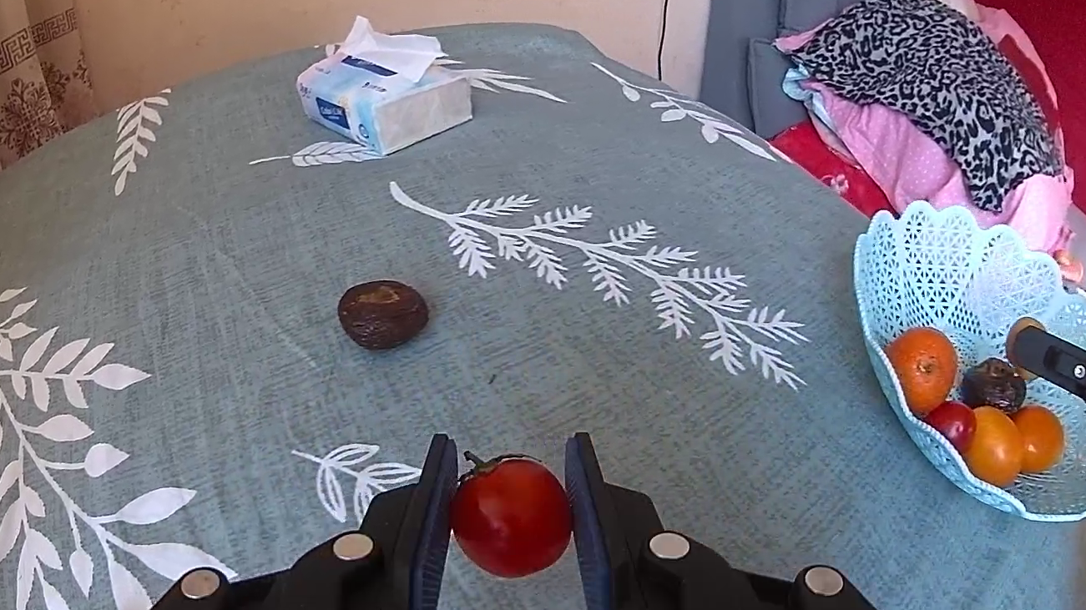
Q1. Which side edge of the frame is the basket at x=934, y=260 closest to: left or right?
A1. Right.

Q2. Treated as a south-up map, would the dark brown fruit at x=383, y=315 lie to the north of the red tomato at x=512, y=519?
A2. No.

Q3. Which half of the photo would a careless crop have to discard to lose the part of the basket at x=934, y=260, left or right?
A3. Right.

